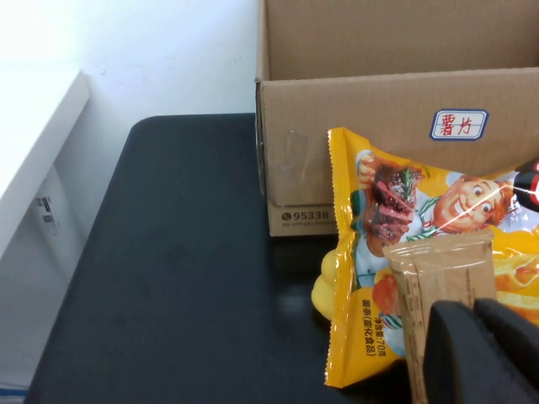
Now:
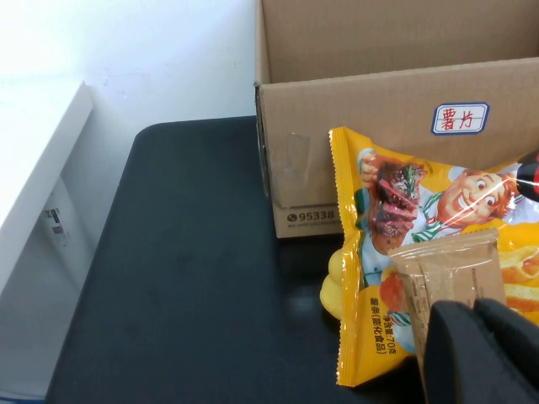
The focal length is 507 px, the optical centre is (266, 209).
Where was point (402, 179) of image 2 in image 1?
[399, 182]
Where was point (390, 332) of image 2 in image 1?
[380, 334]
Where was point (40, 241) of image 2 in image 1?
[30, 228]
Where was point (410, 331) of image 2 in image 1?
[401, 333]
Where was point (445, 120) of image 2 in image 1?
[444, 126]
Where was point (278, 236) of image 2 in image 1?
[271, 234]
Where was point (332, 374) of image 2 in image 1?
[320, 375]
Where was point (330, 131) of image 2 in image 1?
[329, 131]
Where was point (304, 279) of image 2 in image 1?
[296, 279]
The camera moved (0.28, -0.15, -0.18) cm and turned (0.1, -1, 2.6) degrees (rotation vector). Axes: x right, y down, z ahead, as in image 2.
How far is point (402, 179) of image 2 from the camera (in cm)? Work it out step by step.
In image 1: (399, 182)
Lens distortion: small
With the camera's turn undone = (399, 182) rotated by (-0.1, 1, -2.6) degrees = (407, 177)
Parallax in x = 407 - 402 = 5 px, too small to triangulate
Depth ~ 33.4 cm
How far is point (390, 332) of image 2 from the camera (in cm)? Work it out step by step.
In image 1: (380, 334)
Lens distortion: small
With the camera's turn undone = (380, 334) rotated by (-0.1, 1, -2.6) degrees = (395, 330)
Parallax in x = 395 - 390 = 5 px, too small to triangulate
Depth ~ 31.7 cm
